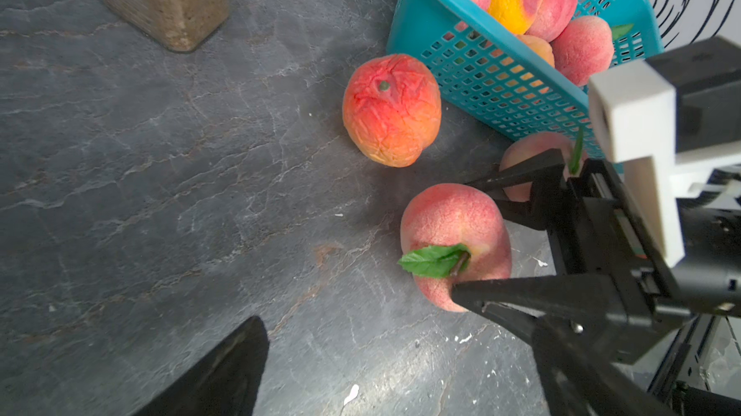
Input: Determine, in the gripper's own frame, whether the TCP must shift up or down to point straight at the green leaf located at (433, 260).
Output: Down
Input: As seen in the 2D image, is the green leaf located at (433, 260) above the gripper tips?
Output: Yes
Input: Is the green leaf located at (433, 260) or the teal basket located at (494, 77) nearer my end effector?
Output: The green leaf
